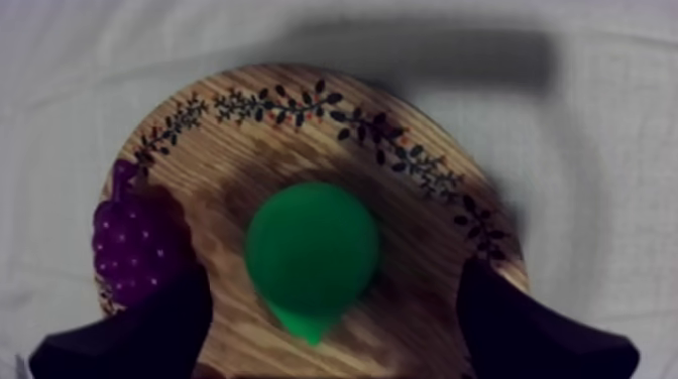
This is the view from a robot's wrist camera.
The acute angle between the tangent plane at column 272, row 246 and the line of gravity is 83°.
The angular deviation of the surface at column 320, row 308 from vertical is 62°.
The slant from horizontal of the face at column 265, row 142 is 4°.
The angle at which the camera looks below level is 74°.
